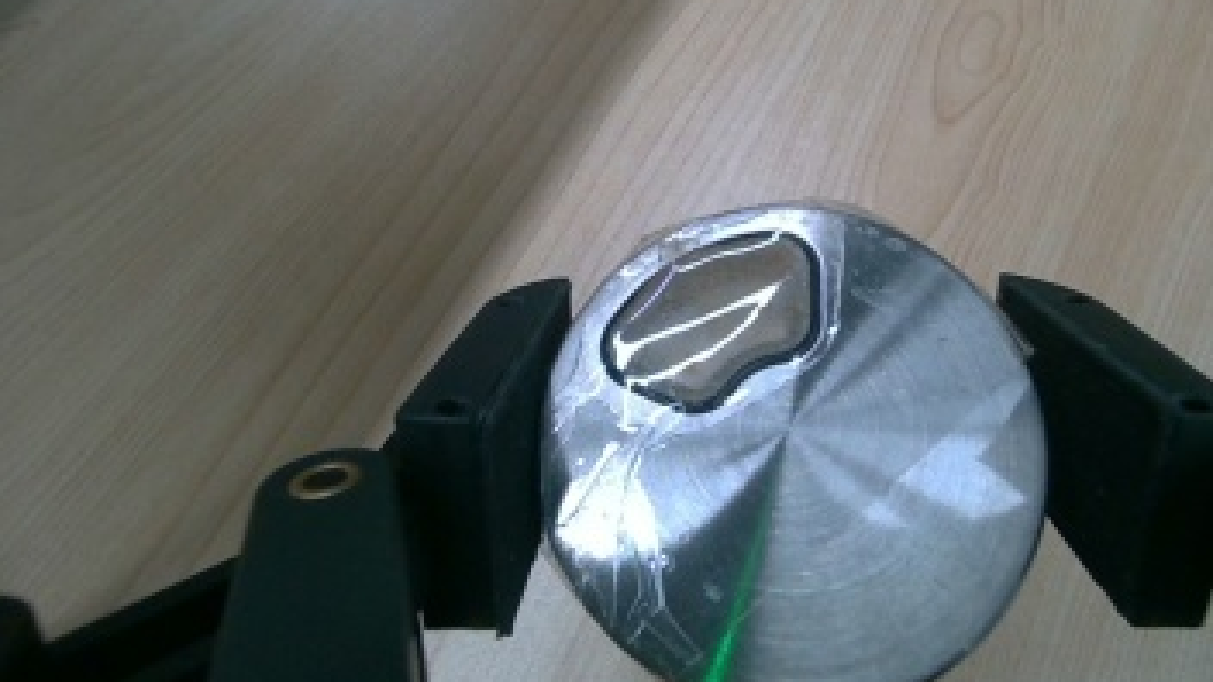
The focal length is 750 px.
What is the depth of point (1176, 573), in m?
0.07
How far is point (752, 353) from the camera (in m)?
0.08
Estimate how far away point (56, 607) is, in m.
0.29
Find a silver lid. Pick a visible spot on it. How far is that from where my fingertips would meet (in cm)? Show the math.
Where the fingertips would meet: pixel (767, 336), depth: about 11.4 cm
Silver lid: pixel (797, 470), depth: about 7.7 cm
Ahead = object depth - fingertip depth = 7.7 - 11.4 = -3.7 cm
Right of the fingertips: about 0.0 cm
Down from the fingertips: about 1.1 cm
Distance = sqrt(ahead^2 + right^2 + down^2) = sqrt((-3.7)^2 + 0.0^2 + 1.1^2) = 3.9 cm
